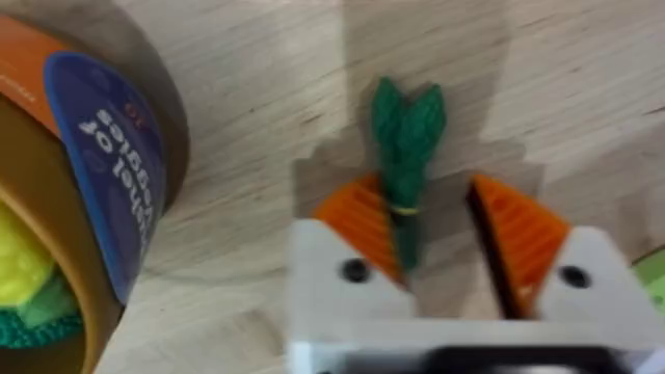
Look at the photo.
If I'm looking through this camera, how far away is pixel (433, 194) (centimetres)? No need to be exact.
around 18 centimetres
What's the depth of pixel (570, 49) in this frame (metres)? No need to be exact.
around 0.16 metres
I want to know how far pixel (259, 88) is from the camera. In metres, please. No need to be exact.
around 0.16 metres
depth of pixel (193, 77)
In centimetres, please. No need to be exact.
around 16 centimetres
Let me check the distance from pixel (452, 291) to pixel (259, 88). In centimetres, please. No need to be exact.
around 15 centimetres
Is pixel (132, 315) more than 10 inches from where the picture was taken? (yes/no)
no
